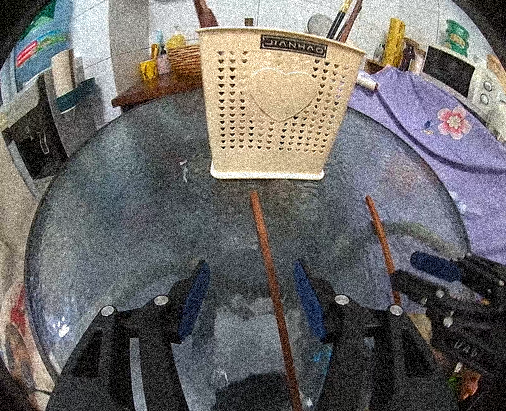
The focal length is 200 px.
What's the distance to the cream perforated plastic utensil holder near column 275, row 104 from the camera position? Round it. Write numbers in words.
fifteen centimetres
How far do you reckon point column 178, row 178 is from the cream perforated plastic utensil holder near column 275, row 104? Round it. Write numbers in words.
thirteen centimetres
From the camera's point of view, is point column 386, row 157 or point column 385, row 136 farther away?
point column 385, row 136
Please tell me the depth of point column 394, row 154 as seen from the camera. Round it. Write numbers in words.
thirty centimetres
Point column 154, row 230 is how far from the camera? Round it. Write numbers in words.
sixteen centimetres
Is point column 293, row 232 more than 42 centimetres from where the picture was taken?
no
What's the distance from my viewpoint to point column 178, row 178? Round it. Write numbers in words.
twenty-one centimetres
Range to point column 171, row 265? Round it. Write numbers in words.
fourteen centimetres
